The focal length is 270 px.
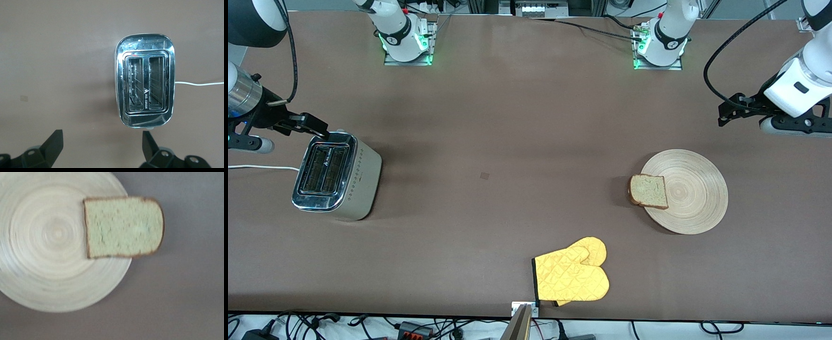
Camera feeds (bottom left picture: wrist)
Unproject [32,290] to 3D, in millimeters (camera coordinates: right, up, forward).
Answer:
(-157, -68, 527)

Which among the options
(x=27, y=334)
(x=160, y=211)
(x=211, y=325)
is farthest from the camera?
(x=211, y=325)

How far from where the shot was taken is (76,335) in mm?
573

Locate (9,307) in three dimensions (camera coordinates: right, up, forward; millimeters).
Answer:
(-214, -107, 550)

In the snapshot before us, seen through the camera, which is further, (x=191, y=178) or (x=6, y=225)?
(x=191, y=178)

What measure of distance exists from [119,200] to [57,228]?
0.436 ft

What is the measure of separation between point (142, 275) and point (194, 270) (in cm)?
10.7

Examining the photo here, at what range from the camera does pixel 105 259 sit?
53.6 centimetres

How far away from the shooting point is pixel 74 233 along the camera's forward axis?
53.5 cm

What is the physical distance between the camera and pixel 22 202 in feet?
1.67

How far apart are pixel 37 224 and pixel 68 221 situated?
2.40 inches

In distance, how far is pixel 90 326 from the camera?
0.57 metres

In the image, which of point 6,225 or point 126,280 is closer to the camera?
point 6,225

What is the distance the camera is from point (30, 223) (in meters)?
0.52

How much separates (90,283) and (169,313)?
182 mm

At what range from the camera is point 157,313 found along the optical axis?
58.5cm

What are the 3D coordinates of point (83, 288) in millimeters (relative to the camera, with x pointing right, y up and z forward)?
(-59, -65, 542)

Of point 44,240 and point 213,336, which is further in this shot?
point 213,336

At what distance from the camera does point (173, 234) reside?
56.8 cm

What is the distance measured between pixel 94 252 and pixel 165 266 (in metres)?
0.15

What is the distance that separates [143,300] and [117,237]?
0.16 meters

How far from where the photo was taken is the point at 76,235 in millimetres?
536

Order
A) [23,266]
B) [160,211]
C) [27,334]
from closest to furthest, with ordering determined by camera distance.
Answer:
[160,211] → [23,266] → [27,334]
